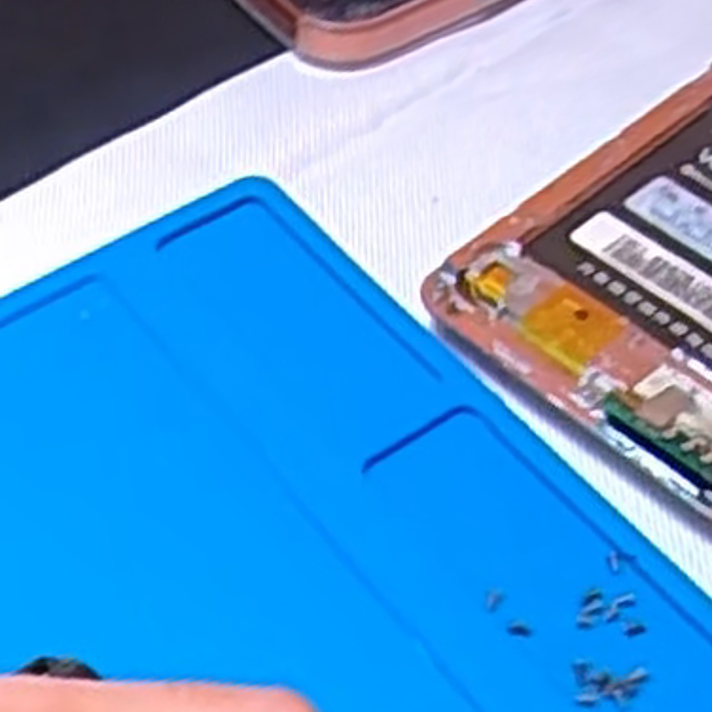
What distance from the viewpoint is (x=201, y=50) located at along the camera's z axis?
31.6 cm

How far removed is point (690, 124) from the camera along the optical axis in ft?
0.97

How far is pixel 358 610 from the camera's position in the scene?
23.1 cm

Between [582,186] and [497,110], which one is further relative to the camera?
[497,110]

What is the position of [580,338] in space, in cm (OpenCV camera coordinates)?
(3.9, -0.3, 25.6)

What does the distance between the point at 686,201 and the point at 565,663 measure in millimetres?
99

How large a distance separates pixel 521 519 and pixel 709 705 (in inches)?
1.58

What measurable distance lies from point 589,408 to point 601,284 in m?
0.03

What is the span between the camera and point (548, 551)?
0.24 m

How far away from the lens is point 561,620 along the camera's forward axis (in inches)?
9.11

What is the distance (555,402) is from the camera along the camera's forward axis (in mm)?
252

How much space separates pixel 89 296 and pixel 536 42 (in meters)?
0.12

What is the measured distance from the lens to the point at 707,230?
0.28 metres

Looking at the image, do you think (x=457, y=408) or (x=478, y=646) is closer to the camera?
(x=478, y=646)

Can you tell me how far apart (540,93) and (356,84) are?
0.131 feet

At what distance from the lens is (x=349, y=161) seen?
302 millimetres

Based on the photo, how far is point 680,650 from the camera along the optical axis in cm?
22.9

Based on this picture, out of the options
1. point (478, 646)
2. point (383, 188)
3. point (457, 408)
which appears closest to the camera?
point (478, 646)

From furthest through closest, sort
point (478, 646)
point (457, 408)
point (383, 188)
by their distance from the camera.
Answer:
point (383, 188), point (457, 408), point (478, 646)

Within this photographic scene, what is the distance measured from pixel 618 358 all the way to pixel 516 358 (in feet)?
0.06

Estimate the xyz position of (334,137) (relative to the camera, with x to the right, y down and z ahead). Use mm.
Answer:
(-5, -47, 306)

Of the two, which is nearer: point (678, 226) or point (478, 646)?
point (478, 646)

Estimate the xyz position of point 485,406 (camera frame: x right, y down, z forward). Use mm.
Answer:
(23, 9, 257)
